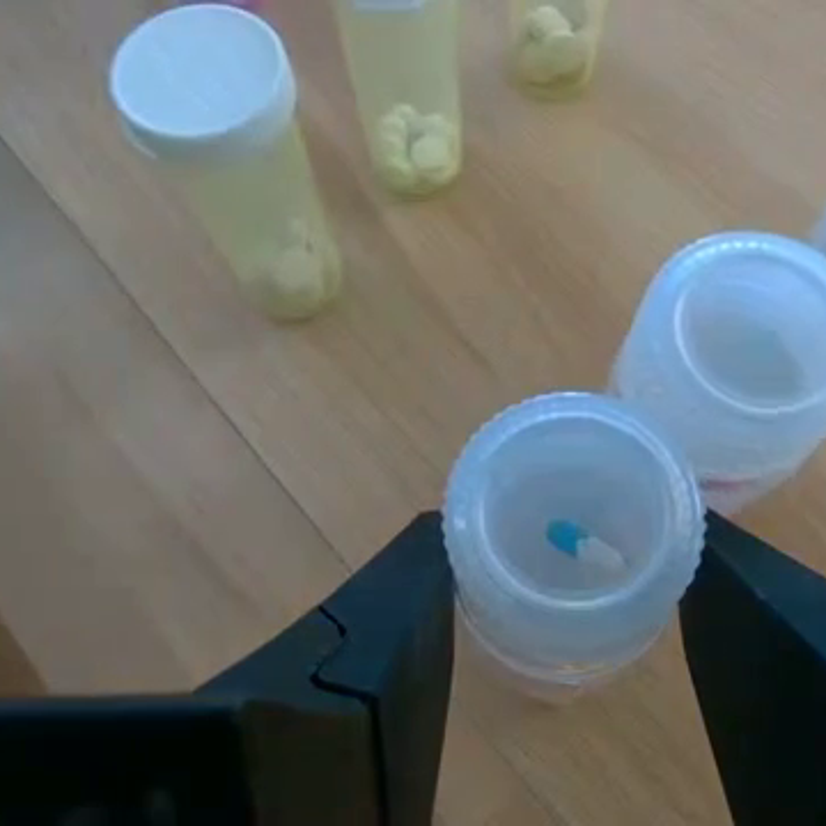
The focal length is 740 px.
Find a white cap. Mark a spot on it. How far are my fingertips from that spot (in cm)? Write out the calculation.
Where the fingertips would meet: at (569, 540), depth: about 10.9 cm
White cap: at (200, 83), depth: about 11.1 cm
Ahead = object depth - fingertip depth = 11.1 - 10.9 = 0.2 cm
Right of the fingertips: about -5.5 cm
Down from the fingertips: about -6.8 cm
Total distance = sqrt(ahead^2 + right^2 + down^2) = sqrt(0.2^2 + (-5.5)^2 + (-6.8)^2) = 8.7 cm
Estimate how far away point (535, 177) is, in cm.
17.8
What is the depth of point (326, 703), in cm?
5.6
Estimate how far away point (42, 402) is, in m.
0.311
